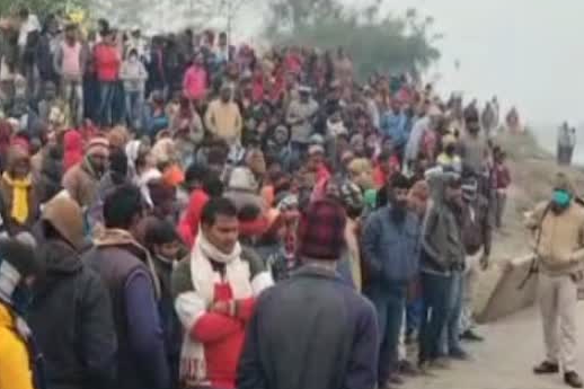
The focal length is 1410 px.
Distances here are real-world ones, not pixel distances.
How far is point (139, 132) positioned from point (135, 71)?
132 cm

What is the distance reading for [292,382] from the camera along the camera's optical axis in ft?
16.8

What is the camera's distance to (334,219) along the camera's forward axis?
523 centimetres

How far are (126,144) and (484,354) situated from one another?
3.90 meters

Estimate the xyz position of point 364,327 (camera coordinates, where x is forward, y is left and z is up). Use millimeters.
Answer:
(5127, -265, -485)

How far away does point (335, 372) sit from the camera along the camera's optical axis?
201 inches

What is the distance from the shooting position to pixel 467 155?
17.3 metres

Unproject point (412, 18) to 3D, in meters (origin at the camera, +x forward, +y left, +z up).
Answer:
(65.44, -5.58, 8.18)

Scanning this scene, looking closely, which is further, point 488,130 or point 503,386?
point 488,130

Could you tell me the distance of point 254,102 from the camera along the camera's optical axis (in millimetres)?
21353

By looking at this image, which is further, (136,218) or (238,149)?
(238,149)

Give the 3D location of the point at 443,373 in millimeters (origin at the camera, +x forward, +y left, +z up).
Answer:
(12171, -1315, -1555)

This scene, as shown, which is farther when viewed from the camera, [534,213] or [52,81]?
[52,81]

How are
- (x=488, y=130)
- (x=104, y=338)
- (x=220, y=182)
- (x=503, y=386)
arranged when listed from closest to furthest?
(x=104, y=338)
(x=220, y=182)
(x=503, y=386)
(x=488, y=130)

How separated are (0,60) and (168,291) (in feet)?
41.6

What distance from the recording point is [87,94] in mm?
20017

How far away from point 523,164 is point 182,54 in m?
15.1

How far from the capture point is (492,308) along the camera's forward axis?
49.9 feet

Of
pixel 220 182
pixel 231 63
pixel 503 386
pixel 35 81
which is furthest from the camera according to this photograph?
pixel 231 63

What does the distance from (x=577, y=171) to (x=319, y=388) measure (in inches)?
1240

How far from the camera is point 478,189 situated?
14737 millimetres

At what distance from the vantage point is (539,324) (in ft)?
49.6

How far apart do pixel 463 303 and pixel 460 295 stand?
91 centimetres
